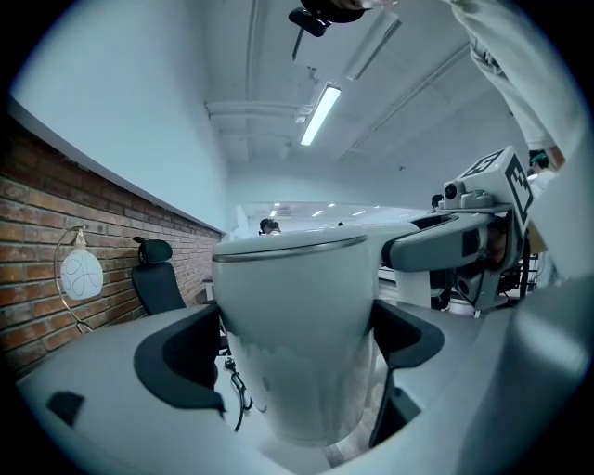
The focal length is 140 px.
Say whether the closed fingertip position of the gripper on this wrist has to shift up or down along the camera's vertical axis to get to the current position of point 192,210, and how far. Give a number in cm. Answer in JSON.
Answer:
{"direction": "up", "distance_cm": 29.9}

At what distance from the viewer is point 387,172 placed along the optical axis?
3897 mm

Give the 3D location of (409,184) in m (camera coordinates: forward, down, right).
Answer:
(3.751, -1.695, 3.710)

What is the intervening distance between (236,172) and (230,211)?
3.022 ft

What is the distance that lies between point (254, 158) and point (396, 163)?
13.428 feet

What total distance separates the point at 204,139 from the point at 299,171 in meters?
2.287

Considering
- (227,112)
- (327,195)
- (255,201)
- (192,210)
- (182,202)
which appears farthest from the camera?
(327,195)

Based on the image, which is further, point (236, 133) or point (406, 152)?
point (406, 152)

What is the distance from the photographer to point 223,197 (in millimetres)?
2442

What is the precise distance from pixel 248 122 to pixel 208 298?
257.4 centimetres

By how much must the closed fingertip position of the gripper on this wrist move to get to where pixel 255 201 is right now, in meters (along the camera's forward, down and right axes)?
(2.818, -0.783, -0.925)

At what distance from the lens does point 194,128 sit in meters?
0.975

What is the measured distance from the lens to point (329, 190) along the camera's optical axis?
3.441 meters

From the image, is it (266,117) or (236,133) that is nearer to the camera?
(266,117)

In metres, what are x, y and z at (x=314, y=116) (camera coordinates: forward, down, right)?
(1.609, -1.675, 0.230)

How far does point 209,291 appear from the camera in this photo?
1.312 m

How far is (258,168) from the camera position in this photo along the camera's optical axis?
295.3cm

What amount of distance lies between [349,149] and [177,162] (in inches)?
139.52

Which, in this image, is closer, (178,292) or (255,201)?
(178,292)

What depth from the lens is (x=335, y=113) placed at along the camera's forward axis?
2.001 metres

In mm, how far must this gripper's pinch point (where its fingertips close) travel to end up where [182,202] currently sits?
1331

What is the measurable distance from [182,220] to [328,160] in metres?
3.547

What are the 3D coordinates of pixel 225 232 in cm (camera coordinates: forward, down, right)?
(262.4, -5.5, -144.2)

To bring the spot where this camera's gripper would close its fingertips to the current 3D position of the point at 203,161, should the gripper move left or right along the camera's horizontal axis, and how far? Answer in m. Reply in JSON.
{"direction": "left", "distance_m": 1.131}

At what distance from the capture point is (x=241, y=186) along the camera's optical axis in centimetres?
284.1

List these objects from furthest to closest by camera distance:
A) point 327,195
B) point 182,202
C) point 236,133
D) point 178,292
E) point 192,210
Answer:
1. point 327,195
2. point 236,133
3. point 192,210
4. point 182,202
5. point 178,292

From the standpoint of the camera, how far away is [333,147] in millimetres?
2995
